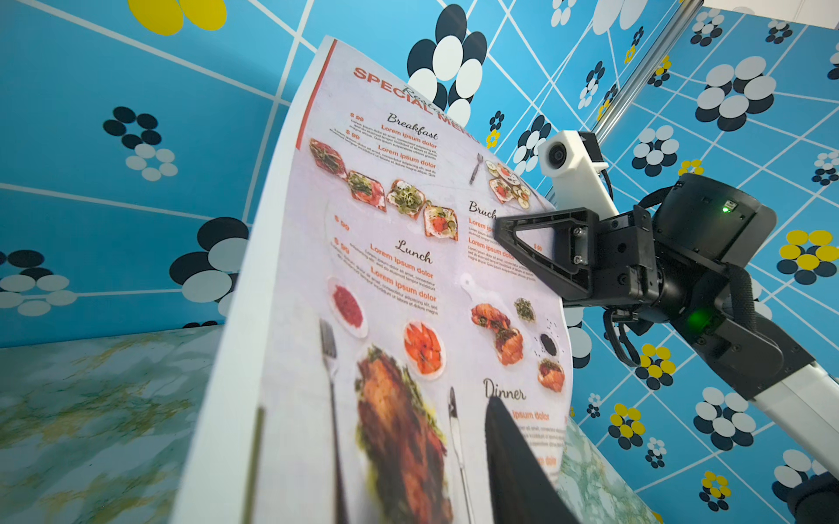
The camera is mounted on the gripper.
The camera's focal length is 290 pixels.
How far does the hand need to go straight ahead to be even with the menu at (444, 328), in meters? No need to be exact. 0.06 m
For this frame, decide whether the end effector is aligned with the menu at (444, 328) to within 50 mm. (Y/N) Y
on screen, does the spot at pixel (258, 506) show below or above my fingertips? below
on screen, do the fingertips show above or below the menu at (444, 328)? below
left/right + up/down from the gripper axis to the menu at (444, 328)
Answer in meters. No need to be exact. right 0.01 m / down 0.02 m
